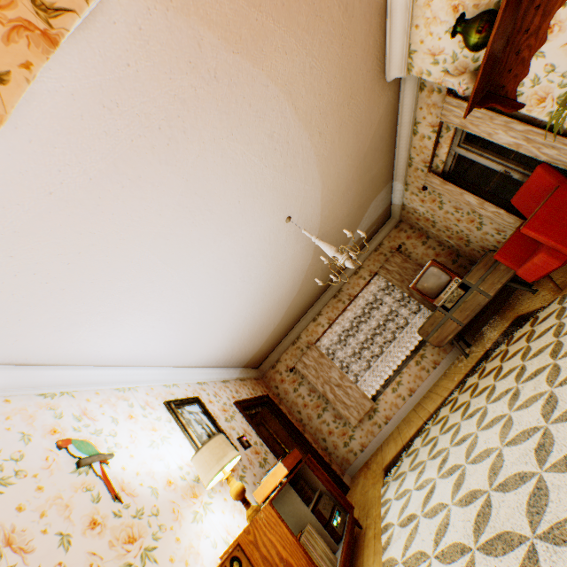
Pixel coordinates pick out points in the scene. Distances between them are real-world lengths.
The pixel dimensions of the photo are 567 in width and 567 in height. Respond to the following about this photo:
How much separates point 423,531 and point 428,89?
4.91m

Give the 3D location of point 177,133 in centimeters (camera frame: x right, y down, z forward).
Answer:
(-83, -118, 222)

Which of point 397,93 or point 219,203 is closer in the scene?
point 219,203

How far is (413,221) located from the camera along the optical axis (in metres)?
7.00

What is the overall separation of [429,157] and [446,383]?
4042 mm

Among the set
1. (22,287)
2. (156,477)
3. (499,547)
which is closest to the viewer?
(499,547)

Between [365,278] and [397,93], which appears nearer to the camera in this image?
[397,93]

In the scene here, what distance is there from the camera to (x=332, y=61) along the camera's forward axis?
2869 millimetres

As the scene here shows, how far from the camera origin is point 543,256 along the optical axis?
10.6ft

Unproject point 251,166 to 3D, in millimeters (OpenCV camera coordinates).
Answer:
(-339, -1221, 2971)

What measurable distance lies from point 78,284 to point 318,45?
305 centimetres

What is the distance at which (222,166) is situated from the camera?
2717 millimetres

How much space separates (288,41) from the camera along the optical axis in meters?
2.40

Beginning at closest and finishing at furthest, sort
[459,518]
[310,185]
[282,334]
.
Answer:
[459,518] < [310,185] < [282,334]

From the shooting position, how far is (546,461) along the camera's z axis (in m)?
1.63

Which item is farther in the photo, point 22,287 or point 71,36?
point 22,287

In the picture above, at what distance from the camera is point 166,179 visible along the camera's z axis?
94.3 inches

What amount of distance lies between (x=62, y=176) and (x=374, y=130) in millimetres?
4009

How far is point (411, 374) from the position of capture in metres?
6.38

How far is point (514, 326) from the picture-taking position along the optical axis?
4.27 meters

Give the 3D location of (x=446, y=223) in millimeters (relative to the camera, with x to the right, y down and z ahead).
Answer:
(3489, -1276, 6051)

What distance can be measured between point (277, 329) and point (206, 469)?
4041 millimetres

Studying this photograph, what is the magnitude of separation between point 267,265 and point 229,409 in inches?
99.6
